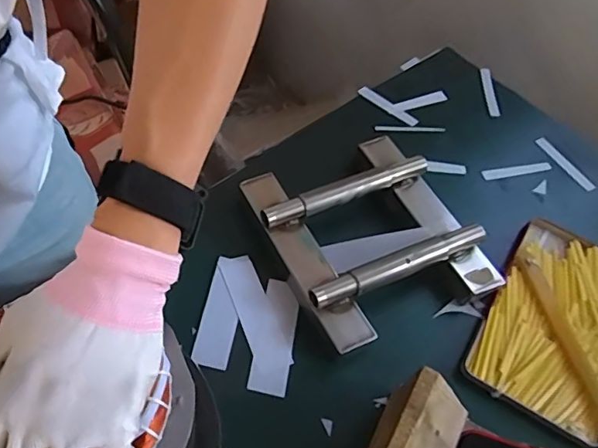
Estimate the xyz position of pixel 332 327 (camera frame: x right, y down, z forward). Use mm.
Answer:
(26, 90, 448)

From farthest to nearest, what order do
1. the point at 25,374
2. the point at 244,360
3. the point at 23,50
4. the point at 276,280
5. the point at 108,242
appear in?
the point at 276,280
the point at 244,360
the point at 23,50
the point at 108,242
the point at 25,374

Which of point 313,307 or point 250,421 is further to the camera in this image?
point 313,307

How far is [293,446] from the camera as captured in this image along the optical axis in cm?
40.9

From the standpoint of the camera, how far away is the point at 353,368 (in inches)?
18.05

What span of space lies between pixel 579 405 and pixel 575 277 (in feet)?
0.426

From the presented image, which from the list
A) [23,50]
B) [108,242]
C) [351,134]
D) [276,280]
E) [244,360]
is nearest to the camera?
[108,242]

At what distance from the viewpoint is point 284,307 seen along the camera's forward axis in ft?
1.572

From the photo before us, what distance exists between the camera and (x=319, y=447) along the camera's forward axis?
1.360 feet

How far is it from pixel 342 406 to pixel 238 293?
0.439ft

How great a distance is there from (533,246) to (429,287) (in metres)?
0.109

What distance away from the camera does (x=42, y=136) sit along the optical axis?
406 mm

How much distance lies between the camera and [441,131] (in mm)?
637

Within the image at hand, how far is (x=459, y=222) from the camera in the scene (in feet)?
1.767

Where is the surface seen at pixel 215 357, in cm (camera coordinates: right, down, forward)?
(-7.5, 11.9, 44.1)

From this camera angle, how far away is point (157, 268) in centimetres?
27.1

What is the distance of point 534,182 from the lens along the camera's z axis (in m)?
0.619

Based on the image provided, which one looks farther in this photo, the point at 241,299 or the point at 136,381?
the point at 241,299

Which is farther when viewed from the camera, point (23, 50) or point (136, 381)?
point (23, 50)

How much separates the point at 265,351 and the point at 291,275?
7.6cm

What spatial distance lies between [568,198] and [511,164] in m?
0.066

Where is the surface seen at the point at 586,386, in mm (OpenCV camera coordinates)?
(235, 139, 473)

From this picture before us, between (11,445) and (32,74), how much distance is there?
283 mm
